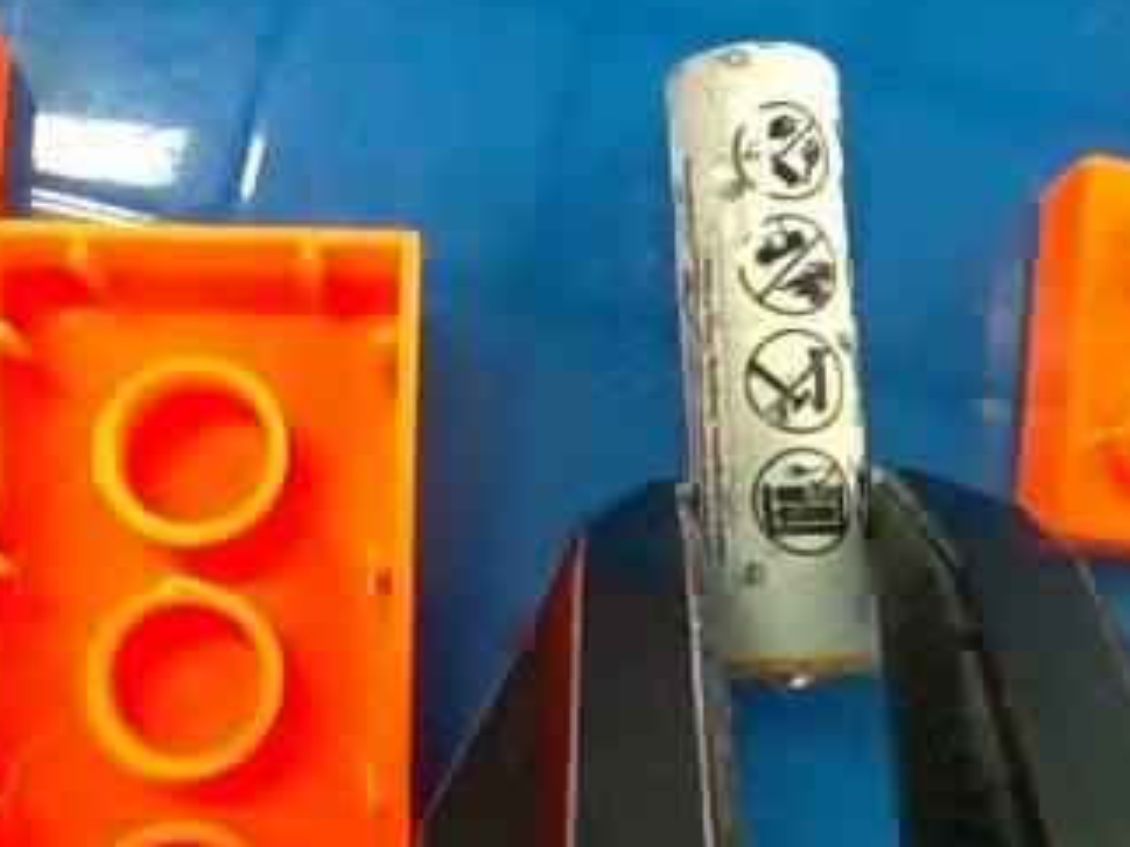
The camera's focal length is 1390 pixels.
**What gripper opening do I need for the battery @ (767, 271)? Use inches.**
About 0.5 in, judging by the image.

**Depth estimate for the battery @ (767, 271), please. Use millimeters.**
I'd estimate 106 mm.

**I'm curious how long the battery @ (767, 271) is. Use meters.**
I'd put the battery @ (767, 271) at 0.050 m.

